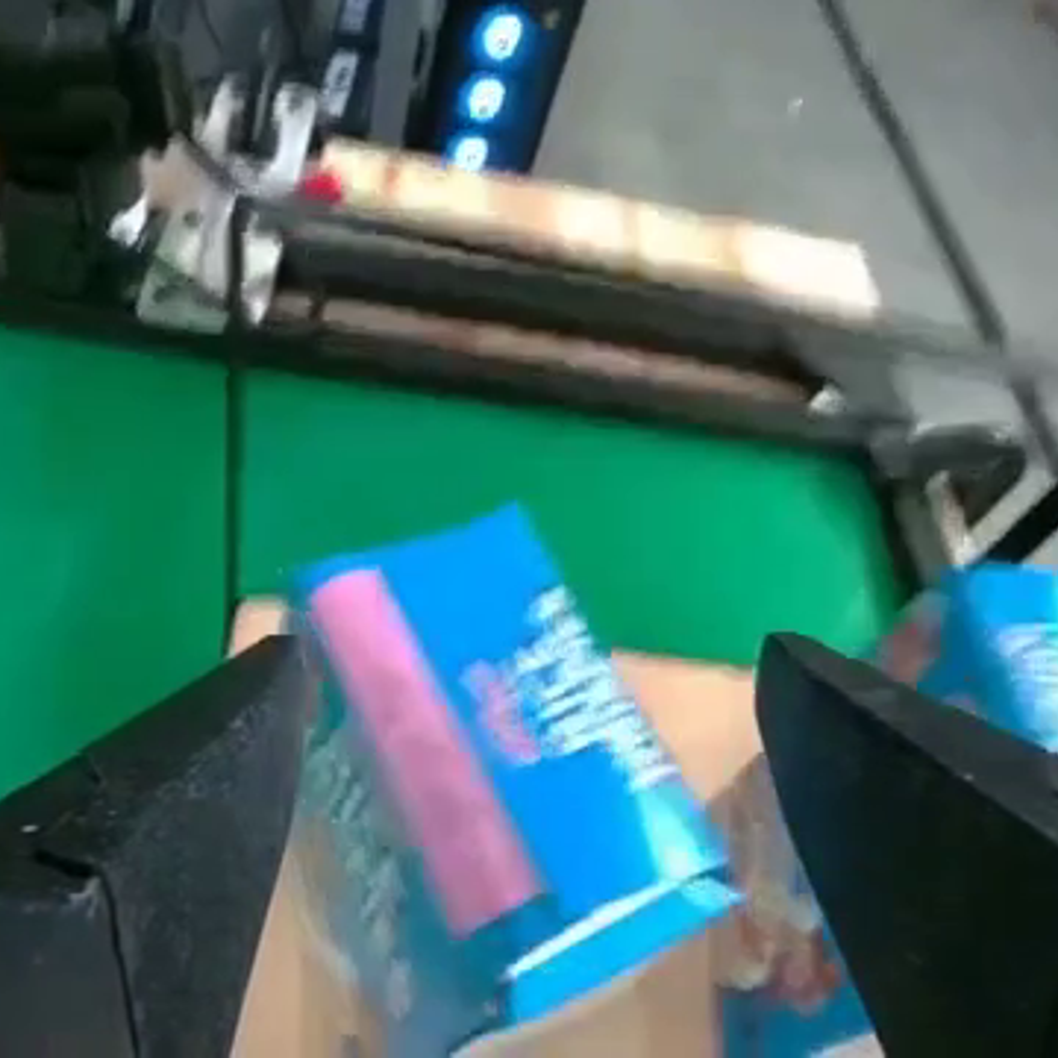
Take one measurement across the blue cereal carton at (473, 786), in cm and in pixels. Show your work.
Physical size ≈ 6.8 cm
Opposite edges: (358, 554), (578, 996)
Apparent size = √((578 - 358)² + (996 - 554)²) = 494 px
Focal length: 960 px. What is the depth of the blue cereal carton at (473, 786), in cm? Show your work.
Distance = focal length · physical size / apparent size = 960 · 6.8 / 494 = 13.2 cm
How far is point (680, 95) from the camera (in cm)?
245.0
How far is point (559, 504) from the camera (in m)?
0.390
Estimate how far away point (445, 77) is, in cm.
168.5
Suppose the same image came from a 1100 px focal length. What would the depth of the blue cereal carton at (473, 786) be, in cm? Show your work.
Distance = focal length · physical size / apparent size = 1100 · 6.8 / 494 = 15.1 cm
